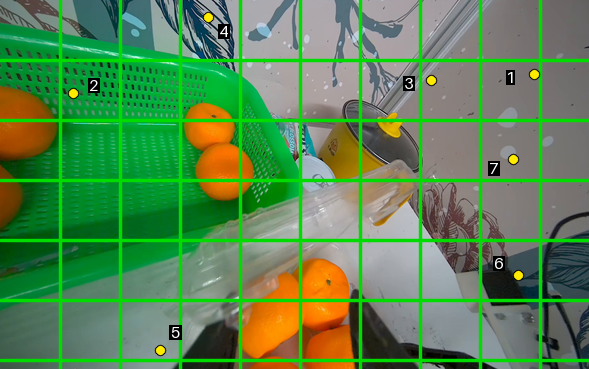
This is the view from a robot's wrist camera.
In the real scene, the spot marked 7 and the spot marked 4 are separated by 59.0 centimeters, point to point.
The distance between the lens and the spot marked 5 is 20.2 centimeters.
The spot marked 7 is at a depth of 40.2 centimeters.
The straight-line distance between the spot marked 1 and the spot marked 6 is 34.7 centimeters.
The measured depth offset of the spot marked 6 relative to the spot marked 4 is 8.5 centimeters.
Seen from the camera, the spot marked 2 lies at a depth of 26.2 centimeters.
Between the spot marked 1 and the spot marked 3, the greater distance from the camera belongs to the spot marked 3.
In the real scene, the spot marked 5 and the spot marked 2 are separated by 30.2 centimeters, point to point.
